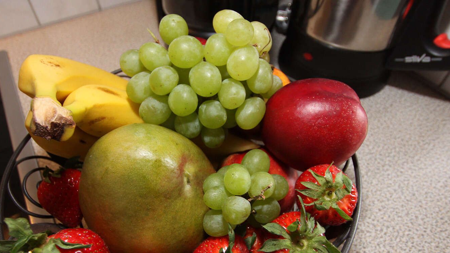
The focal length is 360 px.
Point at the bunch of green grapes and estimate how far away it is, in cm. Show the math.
Pixel: (203, 77)
Edge pixels: (128, 87), (271, 69)
Apparent span = sqrt((271 - 128)^2 + (87 - 69)^2) = 144 px
Physical span ≈ 11.0 cm
Depth = focal length * physical span / apparent span = 360 * 11.0 / 144 = 27.5 cm
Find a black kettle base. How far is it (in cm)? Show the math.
Pixel: (333, 63)
Edge pixels: (280, 50), (388, 76)
Apparent span = sqrt((388 - 280)^2 + (76 - 50)^2) = 111 px
Physical span ≈ 12.3 cm
Depth = focal length * physical span / apparent span = 360 * 12.3 / 111 = 39.9 cm
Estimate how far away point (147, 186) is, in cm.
22.9
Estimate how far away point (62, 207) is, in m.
0.282
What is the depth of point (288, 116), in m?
0.274
